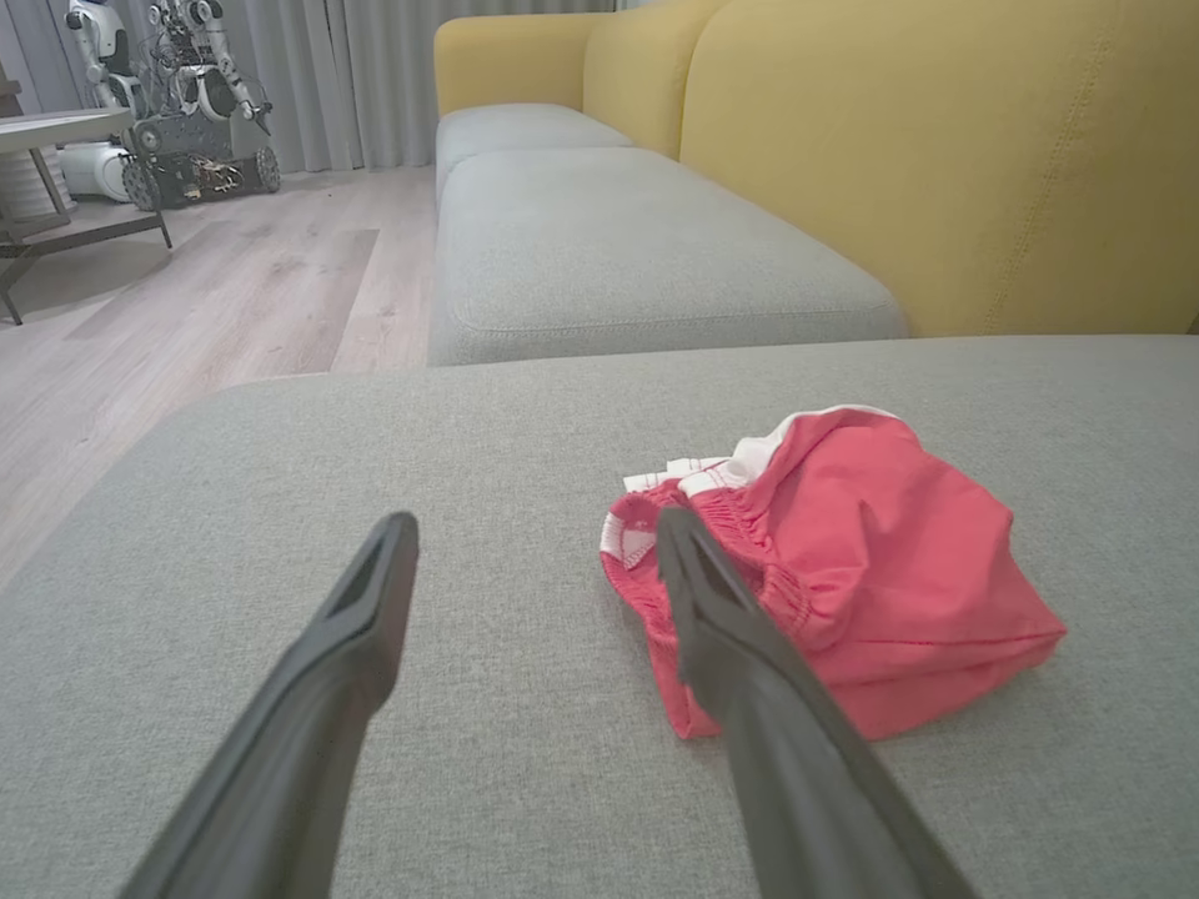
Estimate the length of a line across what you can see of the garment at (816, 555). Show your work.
Actual span ≈ 12.4 cm
Endpoints: (765, 437), (892, 733)
Span in the image = √((892 - 765)² + (733 - 437)²) = 322 px
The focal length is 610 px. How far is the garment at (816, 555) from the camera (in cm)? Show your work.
Depth = focal length × actual span / span in the image = 610 × 12.4 / 322 = 23.5 cm
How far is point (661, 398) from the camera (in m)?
0.428
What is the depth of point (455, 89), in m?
2.586
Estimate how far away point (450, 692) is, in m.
0.248
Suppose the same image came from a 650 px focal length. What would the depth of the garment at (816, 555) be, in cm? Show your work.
Depth = focal length × actual span / span in the image = 650 × 12.4 / 322 = 25.0 cm
